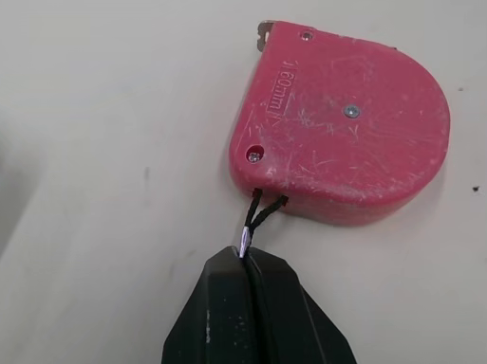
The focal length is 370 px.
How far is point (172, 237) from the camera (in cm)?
10.8
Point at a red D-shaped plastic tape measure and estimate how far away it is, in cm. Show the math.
Pixel: (340, 124)
Edge pixels: (242, 105), (444, 156)
Apparent size = sqrt((444 - 242)^2 + (156 - 105)^2) = 208 px
Physical size ≈ 5.6 cm
Distance = focal length * physical size / apparent size = 370 * 5.6 / 208 = 10.0 cm
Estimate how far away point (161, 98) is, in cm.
12.6
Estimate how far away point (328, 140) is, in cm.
9.9
